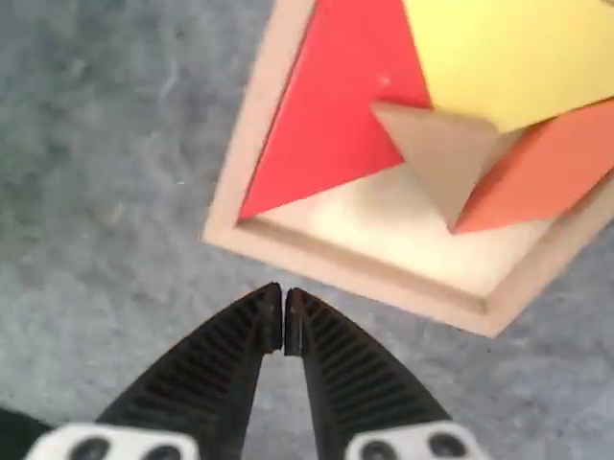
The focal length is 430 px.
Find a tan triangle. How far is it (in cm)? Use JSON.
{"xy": [448, 149], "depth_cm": 12.7}
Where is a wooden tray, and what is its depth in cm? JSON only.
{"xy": [369, 237], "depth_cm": 15.8}
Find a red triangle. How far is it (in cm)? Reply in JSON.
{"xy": [357, 61], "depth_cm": 11.7}
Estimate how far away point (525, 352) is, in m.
0.189
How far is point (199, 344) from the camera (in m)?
0.099
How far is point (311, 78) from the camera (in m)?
0.120
